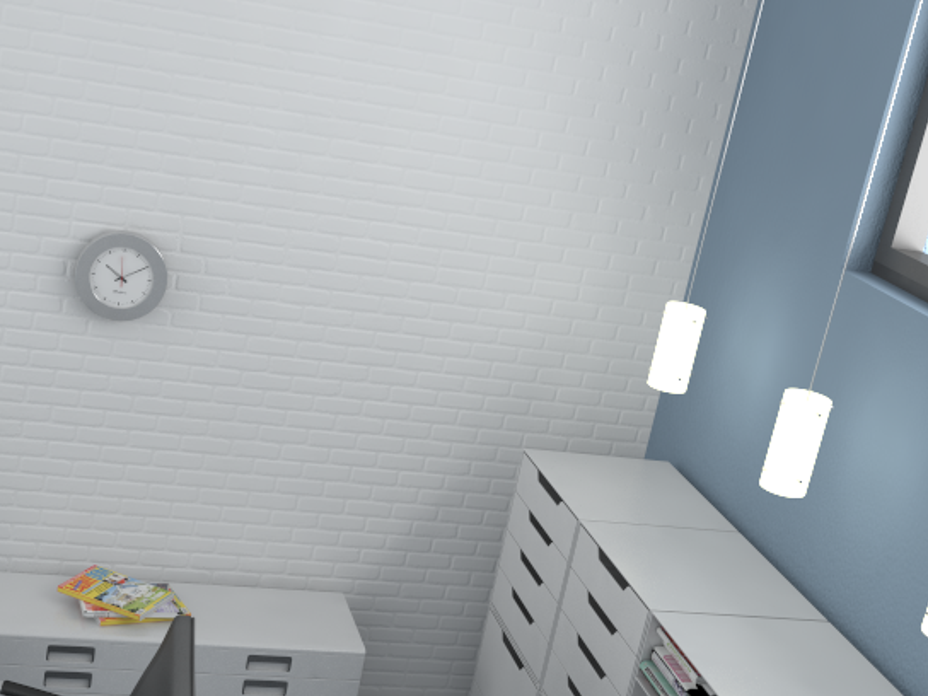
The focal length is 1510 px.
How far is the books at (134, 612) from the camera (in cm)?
482.4
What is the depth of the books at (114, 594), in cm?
481.5
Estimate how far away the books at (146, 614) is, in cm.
484.6
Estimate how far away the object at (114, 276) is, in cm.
465.6
